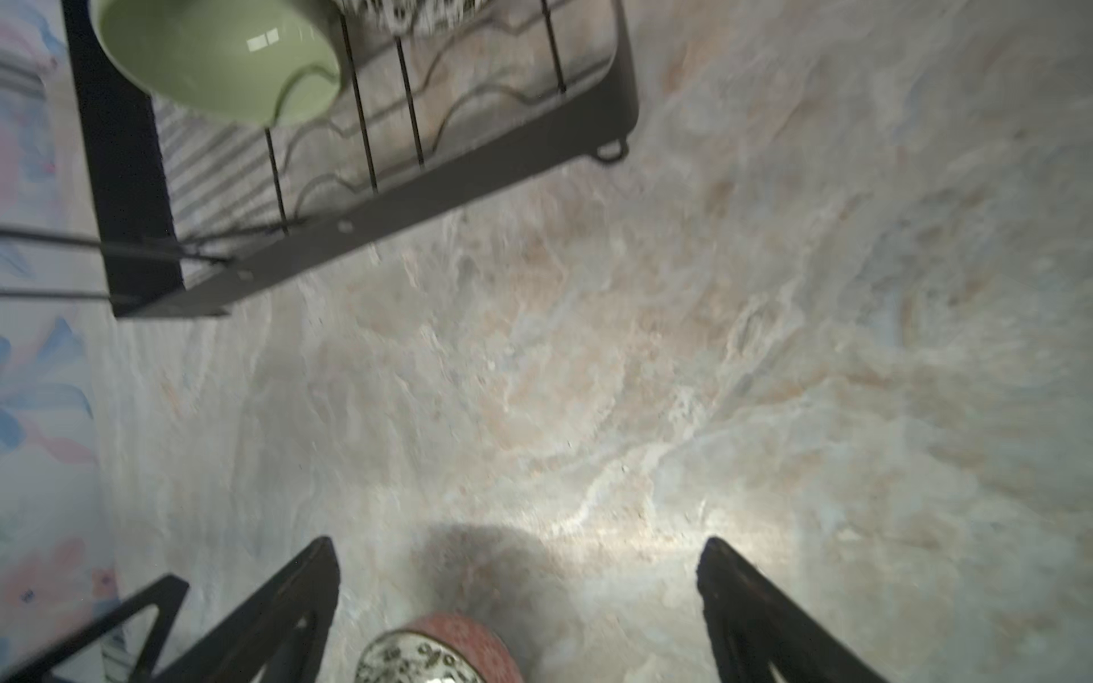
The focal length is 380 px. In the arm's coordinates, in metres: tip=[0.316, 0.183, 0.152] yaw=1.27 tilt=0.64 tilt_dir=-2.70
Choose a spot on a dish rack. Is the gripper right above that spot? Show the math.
Dish rack: pixel (225, 207)
Going straight down, the gripper lands at: (634, 437)
Gap right in the image ~ -0.372 m
Gap up in the image ~ 0.167 m
Image right, in the arm's axes = (cos(yaw), sin(yaw)) = (cos(1.27), sin(1.27)) = (0.296, 0.955)
Image up, in the arm's axes = (-sin(yaw), cos(yaw)) = (-0.955, 0.296)
Move = gap right * image right + gap up * image up = -0.372 * (0.296, 0.955) + 0.167 * (-0.955, 0.296) = (-0.270, -0.306) m
New position = tip + move = (0.316, 0.183) + (-0.270, -0.306) = (0.046, -0.123) m
Length of the move = sqrt((-0.270)**2 + (-0.306)**2) = 0.408 m
Lined up (within 0.02 m)? 0.408 >= 0.02, so no
